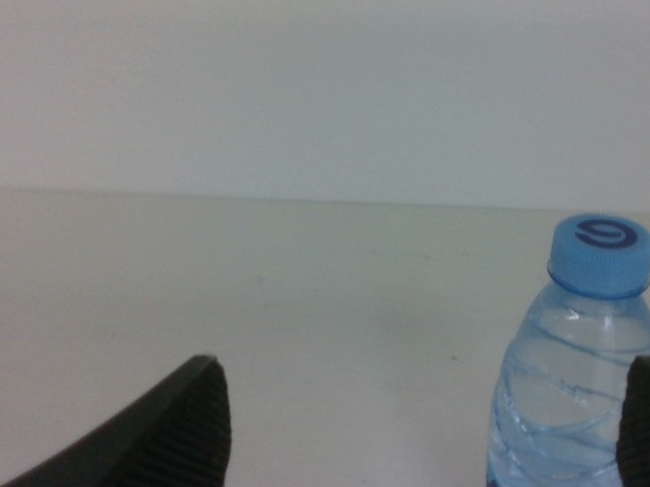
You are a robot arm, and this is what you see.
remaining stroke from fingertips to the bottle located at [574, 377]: 0.076 meters
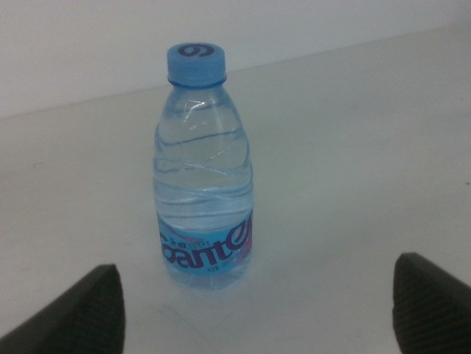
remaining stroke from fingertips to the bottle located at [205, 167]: 0.141 meters
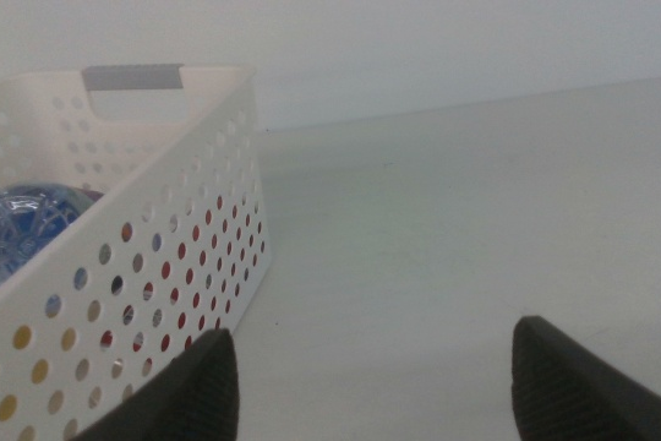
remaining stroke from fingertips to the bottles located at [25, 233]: 0.167 meters
